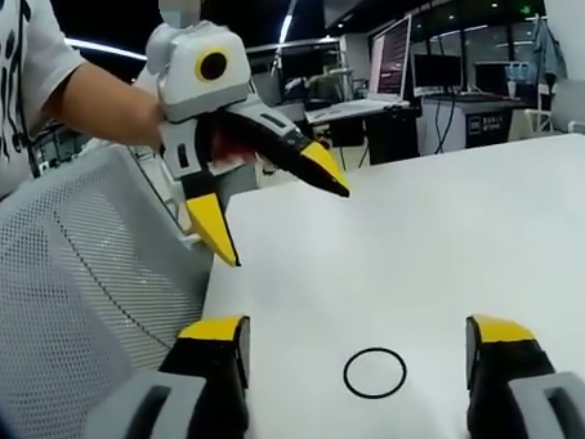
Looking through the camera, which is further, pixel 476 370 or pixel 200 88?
pixel 200 88

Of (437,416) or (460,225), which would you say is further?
(460,225)

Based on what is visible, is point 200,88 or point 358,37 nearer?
point 200,88

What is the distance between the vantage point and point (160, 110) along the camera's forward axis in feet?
0.734

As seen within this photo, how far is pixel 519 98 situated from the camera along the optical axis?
157.2cm

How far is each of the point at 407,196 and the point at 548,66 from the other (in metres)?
2.300

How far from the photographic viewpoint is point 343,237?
1.110ft

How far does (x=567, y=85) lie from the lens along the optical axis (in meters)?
1.148

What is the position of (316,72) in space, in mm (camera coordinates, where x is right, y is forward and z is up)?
(282, 3630, 2170)

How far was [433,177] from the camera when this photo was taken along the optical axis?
45.1cm

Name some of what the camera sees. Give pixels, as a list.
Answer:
- ring (375, 372)
- mesh chair (68, 301)

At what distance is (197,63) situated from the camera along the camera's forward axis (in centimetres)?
17.2

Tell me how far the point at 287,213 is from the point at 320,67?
3908mm

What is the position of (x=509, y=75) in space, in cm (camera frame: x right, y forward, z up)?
(200.4, 169.6, 135.8)

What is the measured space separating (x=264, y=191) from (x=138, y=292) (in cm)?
36.0

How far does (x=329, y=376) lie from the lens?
0.570ft

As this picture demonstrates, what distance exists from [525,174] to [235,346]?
54.9 centimetres

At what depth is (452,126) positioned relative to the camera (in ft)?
5.695
